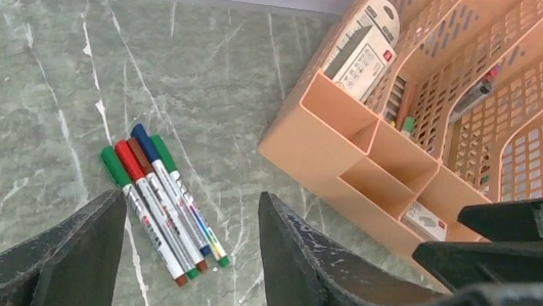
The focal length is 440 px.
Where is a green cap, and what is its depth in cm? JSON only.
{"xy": [109, 158], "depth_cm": 40.2}
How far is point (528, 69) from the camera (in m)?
0.594
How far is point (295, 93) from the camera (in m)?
0.502
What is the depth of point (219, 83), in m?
0.524
